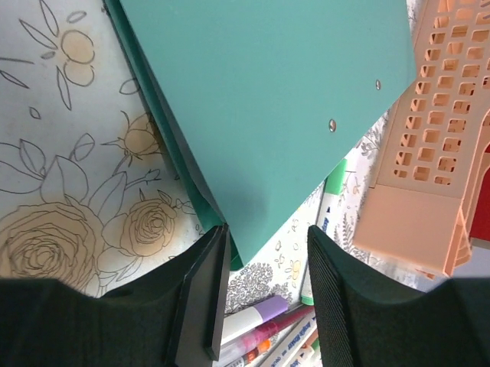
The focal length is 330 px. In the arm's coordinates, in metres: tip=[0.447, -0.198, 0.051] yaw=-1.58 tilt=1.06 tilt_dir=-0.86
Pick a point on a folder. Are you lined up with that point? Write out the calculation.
Folder: pixel (272, 76)
Where the gripper would land if lowered straight down: (240, 221)
Error right in the image ≈ 0.034 m
Error up in the image ≈ 0.067 m
Image right, in the arm's axes = (cos(yaw), sin(yaw)) = (cos(-1.58), sin(-1.58)) = (-0.009, -1.000)
Image up, in the arm's axes = (-sin(yaw), cos(yaw)) = (1.000, -0.009)
Move = error right * image right + error up * image up = 0.034 * (-0.009, -1.000) + 0.067 * (1.000, -0.009) = (0.067, -0.035) m
Goal = tip + move = (0.447, -0.198) + (0.067, -0.035) = (0.514, -0.233) m
Length of the move = sqrt(0.067^2 + (-0.035)^2) = 0.076 m
Lined up (within 0.02 m)? 0.076 >= 0.02, so no
